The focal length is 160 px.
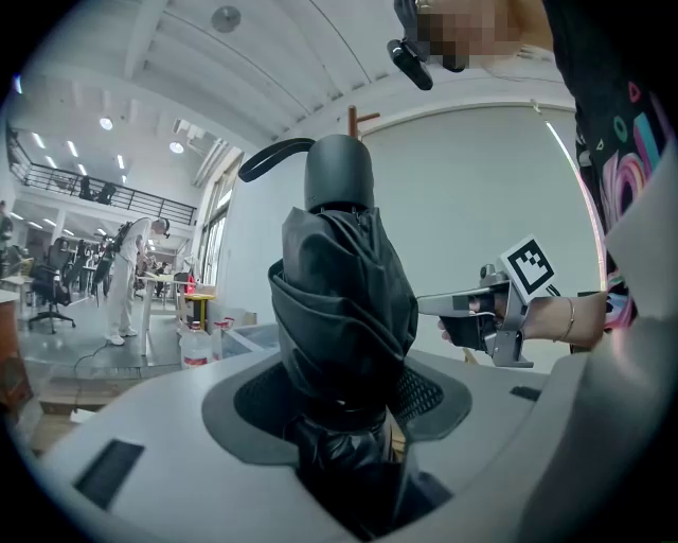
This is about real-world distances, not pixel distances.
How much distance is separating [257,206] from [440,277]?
2309 mm

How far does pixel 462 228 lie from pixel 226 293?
9.768 ft

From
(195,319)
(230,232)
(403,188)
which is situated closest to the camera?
(403,188)

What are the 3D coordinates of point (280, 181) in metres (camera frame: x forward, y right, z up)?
(1.817, -0.749, 1.121)

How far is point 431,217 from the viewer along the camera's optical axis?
1.075 m

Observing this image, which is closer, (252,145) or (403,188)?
(403,188)

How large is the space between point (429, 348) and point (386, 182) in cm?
135.9

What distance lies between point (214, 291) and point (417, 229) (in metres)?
3.258

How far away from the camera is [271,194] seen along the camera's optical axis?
6.129ft

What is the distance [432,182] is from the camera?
3.591 ft

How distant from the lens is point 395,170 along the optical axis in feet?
4.199

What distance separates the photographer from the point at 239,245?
84.14 inches

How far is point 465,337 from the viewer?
0.139 m

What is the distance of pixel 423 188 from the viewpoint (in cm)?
113.4

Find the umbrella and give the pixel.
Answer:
(344, 302)

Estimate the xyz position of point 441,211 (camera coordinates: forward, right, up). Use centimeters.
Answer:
(103.9, 75.7, 43.7)

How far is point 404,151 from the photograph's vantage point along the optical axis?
1256 millimetres

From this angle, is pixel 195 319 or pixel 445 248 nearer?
pixel 445 248
